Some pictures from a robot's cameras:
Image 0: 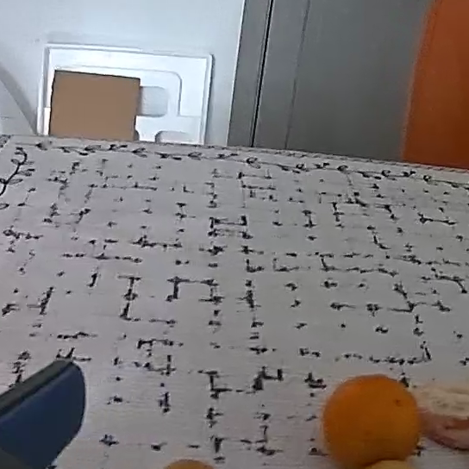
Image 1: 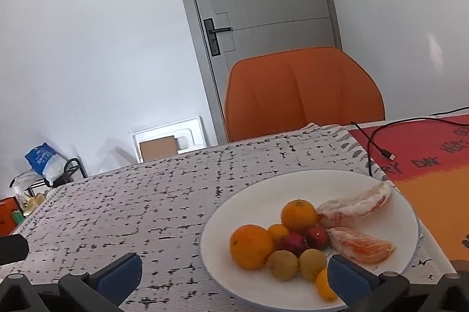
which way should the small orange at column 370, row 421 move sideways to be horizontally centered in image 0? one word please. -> left
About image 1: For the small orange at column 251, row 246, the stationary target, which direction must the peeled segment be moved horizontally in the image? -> left
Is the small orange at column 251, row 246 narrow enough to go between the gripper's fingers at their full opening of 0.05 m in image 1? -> yes
